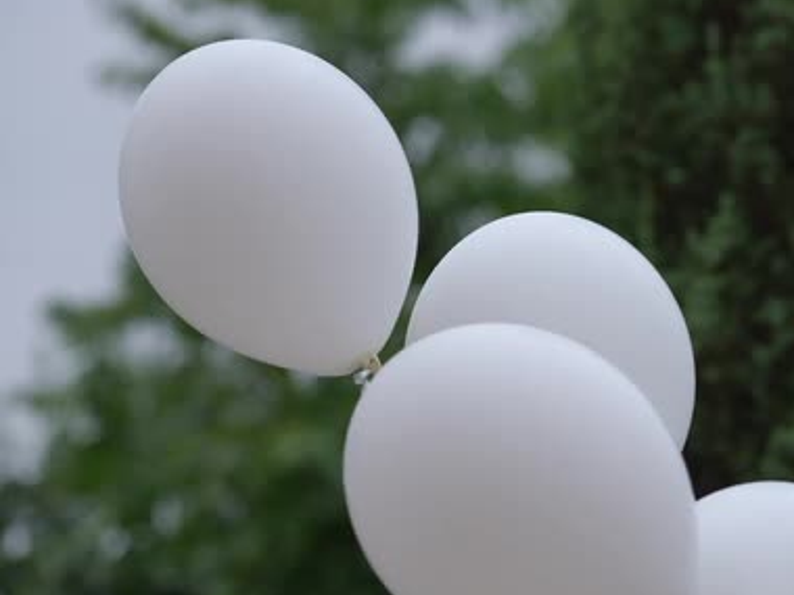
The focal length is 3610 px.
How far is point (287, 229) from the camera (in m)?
2.951
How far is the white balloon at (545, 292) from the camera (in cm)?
306.6
